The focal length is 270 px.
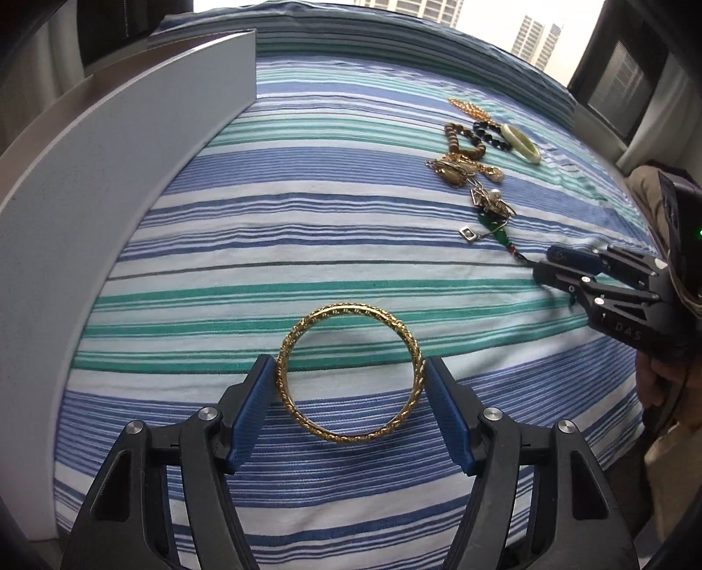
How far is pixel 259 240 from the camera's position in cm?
15.9

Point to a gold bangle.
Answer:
(351, 372)

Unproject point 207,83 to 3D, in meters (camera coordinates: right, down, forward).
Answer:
(-0.123, -0.180, 0.160)

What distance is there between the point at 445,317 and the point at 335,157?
15.6cm

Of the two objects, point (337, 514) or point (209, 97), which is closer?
point (337, 514)

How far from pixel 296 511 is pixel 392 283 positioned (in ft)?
0.434

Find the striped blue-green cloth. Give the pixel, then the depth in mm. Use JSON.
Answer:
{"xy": [329, 246], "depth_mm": 164}

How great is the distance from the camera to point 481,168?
24.0 cm

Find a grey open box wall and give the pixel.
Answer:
[110,176]

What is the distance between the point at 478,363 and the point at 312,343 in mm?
94

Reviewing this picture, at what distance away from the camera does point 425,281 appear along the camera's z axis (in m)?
0.161

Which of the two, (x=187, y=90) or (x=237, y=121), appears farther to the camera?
(x=237, y=121)

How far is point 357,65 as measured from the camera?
381mm

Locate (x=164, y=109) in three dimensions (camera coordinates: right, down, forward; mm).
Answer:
(-133, -131, 128)

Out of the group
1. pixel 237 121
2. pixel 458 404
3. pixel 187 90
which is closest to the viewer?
pixel 458 404

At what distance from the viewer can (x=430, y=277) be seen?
0.535 feet

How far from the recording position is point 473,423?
0.069 m

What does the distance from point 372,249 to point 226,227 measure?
0.096 meters

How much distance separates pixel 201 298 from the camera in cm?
13.5

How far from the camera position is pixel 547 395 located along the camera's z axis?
0.133 metres
